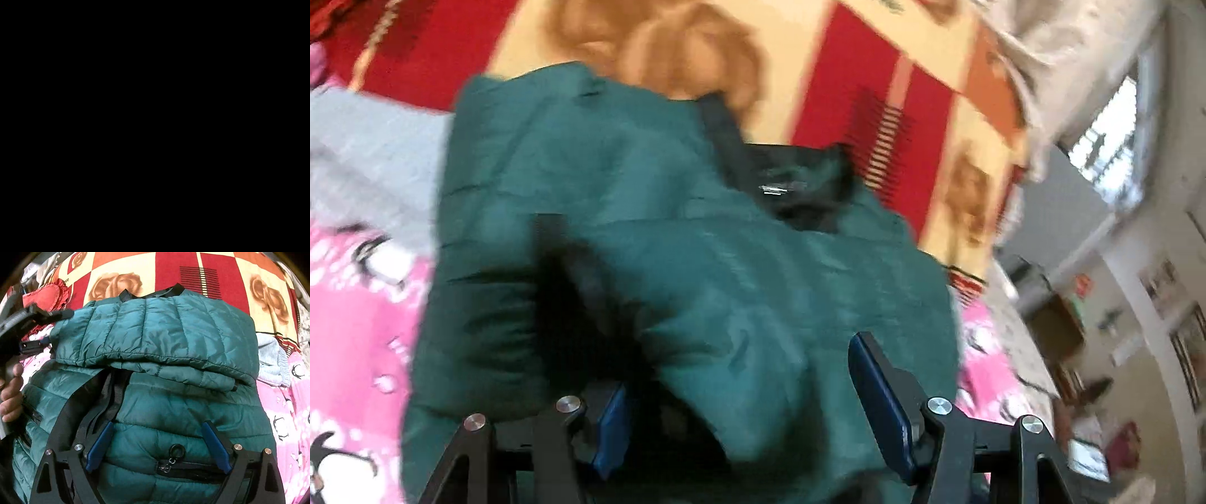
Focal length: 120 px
What's nearer the camera in this picture, the green quilted jacket at (155, 333) or pixel (126, 289)? Reply in plain English.
The green quilted jacket at (155, 333), by the look of it.

From the camera, how far is pixel (66, 385), in inches? Reply in plain English.
Its depth is about 5.2 in.

Find the depth of pixel (127, 296). Give it in inches. Reply in plain English.
Depth: 9.2 in.

Relative to the camera, is pixel (119, 455) nearer than pixel (67, 389)?
Yes

Next, the distance between the green quilted jacket at (155, 333) and pixel (127, 296). Give it in inches. Reply in plain English.
Straight line: 8.3 in.

Determine whether pixel (111, 390) is located at a distance greater than 10 in from the camera.
No

How far does pixel (202, 407) lie from the point of view of this shot, in inches? Reply in plain English.
Around 4.6 in.

